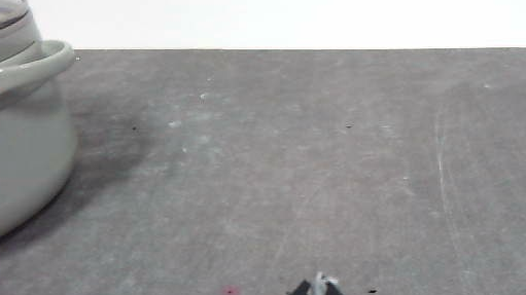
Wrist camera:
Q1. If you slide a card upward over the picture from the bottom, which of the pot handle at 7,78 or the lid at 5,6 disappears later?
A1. The lid

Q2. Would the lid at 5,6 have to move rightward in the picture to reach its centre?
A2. Yes

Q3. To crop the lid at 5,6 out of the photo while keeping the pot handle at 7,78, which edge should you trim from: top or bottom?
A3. Top

